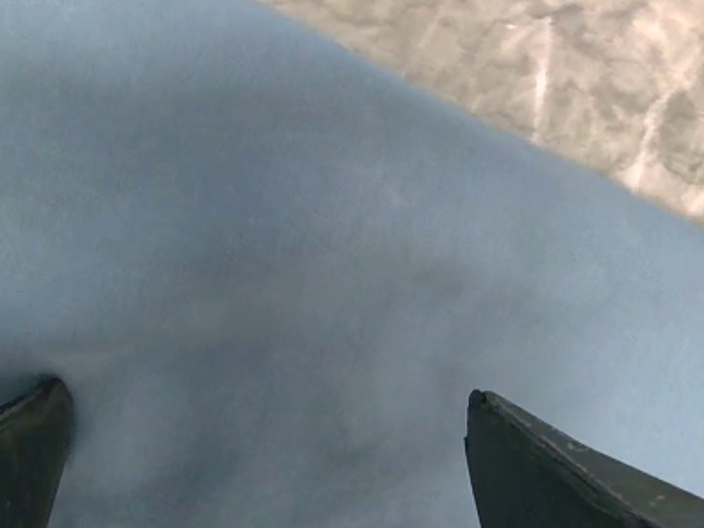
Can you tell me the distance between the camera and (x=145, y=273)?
148 millimetres

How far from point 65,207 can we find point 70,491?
65 millimetres

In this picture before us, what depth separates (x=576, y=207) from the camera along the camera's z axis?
0.600 feet

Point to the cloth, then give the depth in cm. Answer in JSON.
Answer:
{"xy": [259, 209], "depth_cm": 15.4}

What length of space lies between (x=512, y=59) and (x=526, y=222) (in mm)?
39

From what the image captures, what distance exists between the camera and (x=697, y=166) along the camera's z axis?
0.193 meters

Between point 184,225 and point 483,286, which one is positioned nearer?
point 184,225

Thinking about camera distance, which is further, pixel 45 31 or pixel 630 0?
pixel 630 0

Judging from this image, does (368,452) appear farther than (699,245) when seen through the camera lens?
No

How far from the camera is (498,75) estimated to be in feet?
0.552

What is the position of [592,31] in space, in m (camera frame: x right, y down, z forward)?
(0.056, -0.055, 0.174)

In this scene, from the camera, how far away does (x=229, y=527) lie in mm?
167

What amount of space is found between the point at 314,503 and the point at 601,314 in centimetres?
9.1

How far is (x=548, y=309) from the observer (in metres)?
0.186

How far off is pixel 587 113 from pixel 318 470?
11.0cm

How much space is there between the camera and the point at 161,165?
5.72 inches

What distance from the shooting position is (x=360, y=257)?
6.49 inches

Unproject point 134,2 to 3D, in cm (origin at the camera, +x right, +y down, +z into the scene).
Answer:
(-4.3, -5.1, 13.8)
